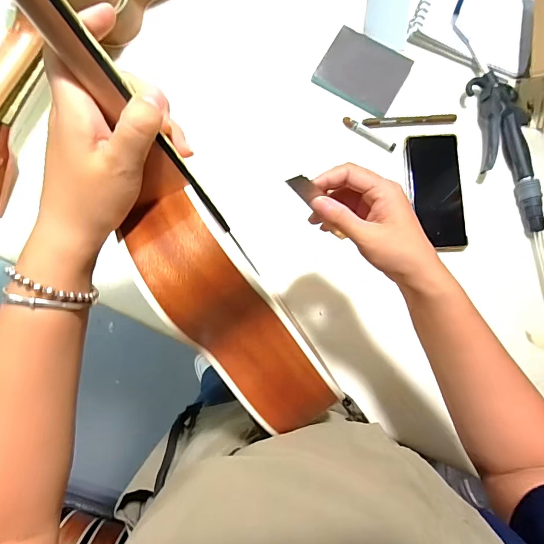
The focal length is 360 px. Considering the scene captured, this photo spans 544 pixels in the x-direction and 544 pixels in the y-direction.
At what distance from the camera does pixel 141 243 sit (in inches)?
9.00

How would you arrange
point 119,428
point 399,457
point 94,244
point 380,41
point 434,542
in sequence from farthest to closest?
point 119,428 → point 380,41 → point 399,457 → point 94,244 → point 434,542

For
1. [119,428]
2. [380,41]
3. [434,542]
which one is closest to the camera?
[434,542]

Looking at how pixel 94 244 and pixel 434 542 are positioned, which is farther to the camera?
pixel 94 244

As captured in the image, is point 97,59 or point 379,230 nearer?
point 97,59

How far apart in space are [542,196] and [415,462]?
0.451 m

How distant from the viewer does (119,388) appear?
117.0 centimetres

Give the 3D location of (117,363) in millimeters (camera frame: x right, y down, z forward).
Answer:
(-495, 295, 1171)

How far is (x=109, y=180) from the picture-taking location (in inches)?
7.95

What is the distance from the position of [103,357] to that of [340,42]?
1071 mm

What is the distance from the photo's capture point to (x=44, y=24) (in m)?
0.175

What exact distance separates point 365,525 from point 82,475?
117.1 centimetres

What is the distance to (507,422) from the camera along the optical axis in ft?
0.945

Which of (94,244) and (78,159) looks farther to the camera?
(94,244)

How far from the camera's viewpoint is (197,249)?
223 millimetres

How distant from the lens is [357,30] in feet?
1.816

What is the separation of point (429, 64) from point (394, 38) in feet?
0.220

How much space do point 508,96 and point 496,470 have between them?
0.495 meters

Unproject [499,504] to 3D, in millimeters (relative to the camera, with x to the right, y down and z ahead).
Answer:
(183, 188, 294)

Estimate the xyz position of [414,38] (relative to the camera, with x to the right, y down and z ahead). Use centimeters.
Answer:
(21.2, -34.8, 54.3)

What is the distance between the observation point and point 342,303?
492mm

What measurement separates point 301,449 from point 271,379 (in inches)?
2.25

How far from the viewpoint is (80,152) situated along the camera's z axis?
0.650ft
